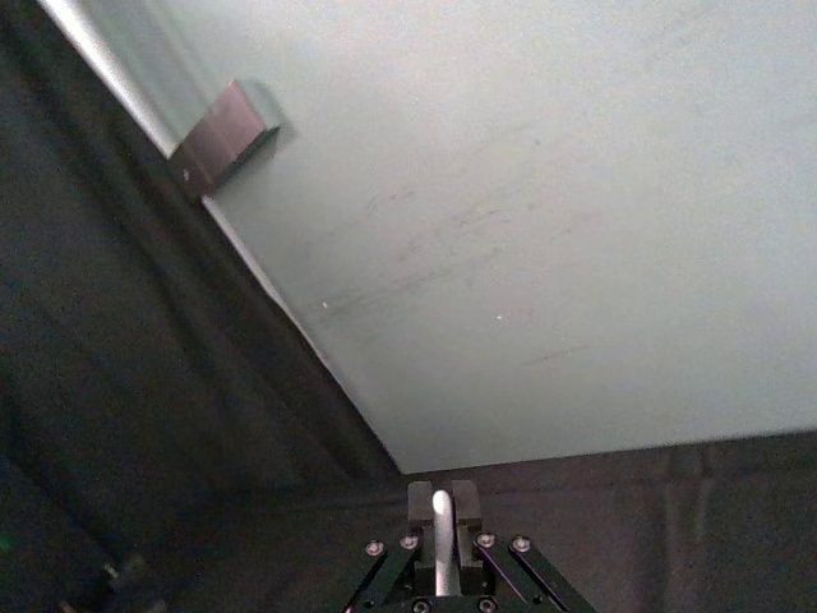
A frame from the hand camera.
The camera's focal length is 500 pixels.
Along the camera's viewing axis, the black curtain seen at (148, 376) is 0.920 m out.
